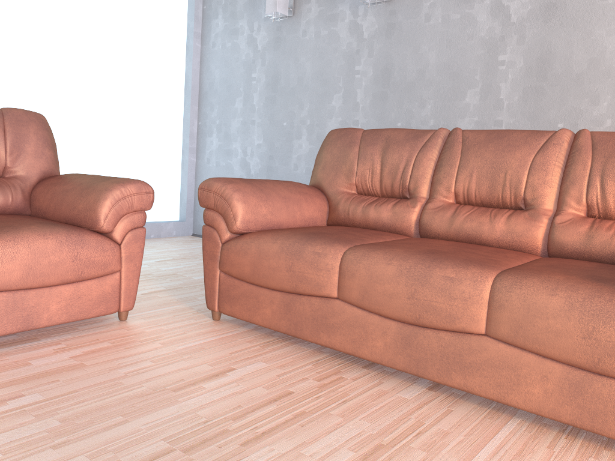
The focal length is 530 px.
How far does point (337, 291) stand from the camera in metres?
1.99

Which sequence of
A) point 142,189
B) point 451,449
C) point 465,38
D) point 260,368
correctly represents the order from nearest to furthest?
1. point 451,449
2. point 260,368
3. point 142,189
4. point 465,38

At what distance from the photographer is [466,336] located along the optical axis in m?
1.69

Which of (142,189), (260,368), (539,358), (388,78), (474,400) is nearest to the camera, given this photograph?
(539,358)

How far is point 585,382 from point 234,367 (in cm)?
112

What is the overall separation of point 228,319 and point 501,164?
4.61 ft

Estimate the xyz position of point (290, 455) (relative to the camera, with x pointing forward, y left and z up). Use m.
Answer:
(1.35, 0.04, -0.57)

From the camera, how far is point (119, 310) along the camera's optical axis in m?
2.31

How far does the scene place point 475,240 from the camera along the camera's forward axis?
2.24 m

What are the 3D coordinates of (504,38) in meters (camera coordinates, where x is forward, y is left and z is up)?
(3.25, -1.21, 1.17)

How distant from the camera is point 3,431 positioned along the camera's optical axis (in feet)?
4.50

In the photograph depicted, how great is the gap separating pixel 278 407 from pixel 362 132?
1677 millimetres

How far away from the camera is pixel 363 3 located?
152 inches

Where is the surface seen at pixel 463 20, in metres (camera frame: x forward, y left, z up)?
(3.40, -1.00, 1.34)

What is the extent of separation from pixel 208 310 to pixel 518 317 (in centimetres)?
152

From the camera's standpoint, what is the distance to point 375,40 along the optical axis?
12.5 feet

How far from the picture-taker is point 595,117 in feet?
9.75

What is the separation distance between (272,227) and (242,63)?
2631 mm

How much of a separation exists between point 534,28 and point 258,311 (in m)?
2.36

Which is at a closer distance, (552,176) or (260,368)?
(260,368)

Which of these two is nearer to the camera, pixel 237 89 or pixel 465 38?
pixel 465 38

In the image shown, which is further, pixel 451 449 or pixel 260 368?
pixel 260 368

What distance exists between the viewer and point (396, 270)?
182 centimetres
